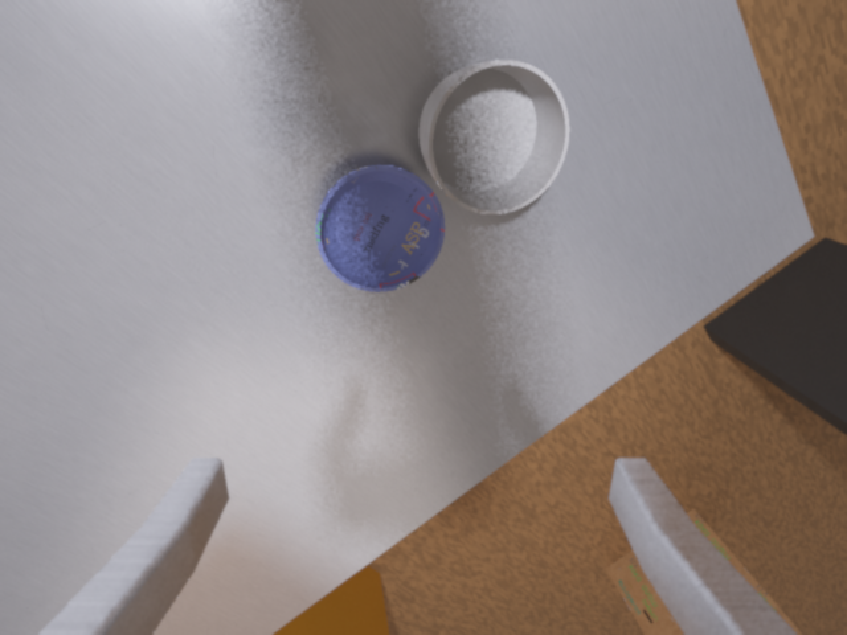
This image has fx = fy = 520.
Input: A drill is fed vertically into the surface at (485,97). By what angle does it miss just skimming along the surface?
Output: roughly 90 degrees
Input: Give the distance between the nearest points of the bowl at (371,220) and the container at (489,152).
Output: roughly 5 mm
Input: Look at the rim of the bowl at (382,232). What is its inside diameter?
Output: roughly 83 mm
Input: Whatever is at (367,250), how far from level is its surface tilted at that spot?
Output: roughly 0 degrees
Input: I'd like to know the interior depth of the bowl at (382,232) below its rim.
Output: roughly 20 mm
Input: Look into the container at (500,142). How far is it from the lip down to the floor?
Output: roughly 40 mm
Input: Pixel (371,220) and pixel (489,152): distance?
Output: roughly 95 mm
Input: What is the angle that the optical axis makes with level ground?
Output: roughly 61 degrees
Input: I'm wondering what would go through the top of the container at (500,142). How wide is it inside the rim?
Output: roughly 87 mm
